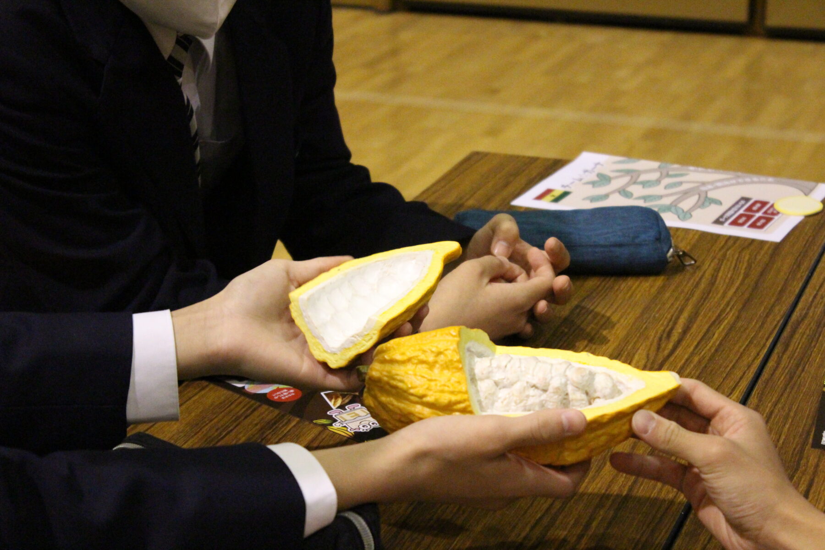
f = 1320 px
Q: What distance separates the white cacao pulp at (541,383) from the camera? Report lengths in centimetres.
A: 91.5 cm
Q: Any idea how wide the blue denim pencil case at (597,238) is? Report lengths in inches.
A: 2.5 in
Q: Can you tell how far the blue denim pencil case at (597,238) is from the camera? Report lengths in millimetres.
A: 1245 mm
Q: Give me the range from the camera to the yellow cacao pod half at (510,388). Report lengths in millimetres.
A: 923 mm
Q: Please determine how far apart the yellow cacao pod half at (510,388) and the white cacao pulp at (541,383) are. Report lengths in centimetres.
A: 2.3 cm
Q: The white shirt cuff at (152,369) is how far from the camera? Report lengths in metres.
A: 0.995 m
